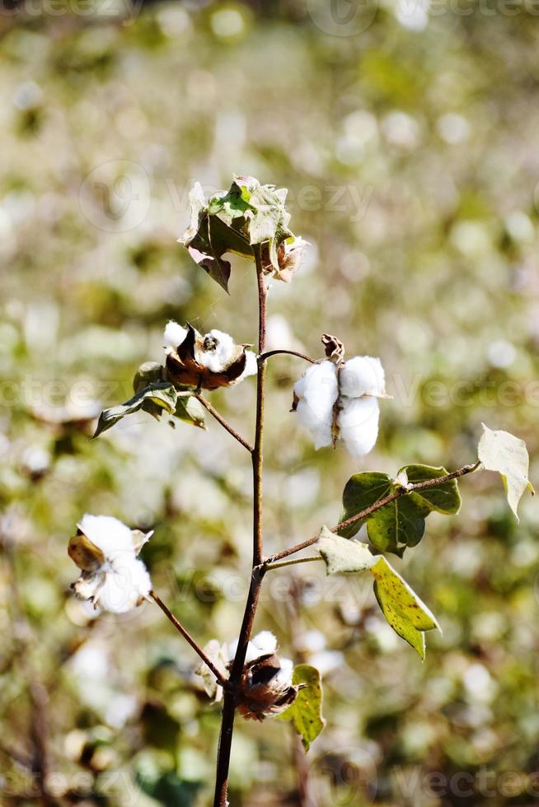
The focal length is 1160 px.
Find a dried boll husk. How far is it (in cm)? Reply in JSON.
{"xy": [201, 362], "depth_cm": 70.6}
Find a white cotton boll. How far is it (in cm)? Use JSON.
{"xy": [317, 401], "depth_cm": 70.3}
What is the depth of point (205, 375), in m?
0.71
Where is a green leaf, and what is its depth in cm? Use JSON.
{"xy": [399, 510], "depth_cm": 74.8}
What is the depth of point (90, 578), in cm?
72.5
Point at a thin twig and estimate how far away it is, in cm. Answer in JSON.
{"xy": [372, 510], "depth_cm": 71.1}
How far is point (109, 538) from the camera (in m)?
0.73
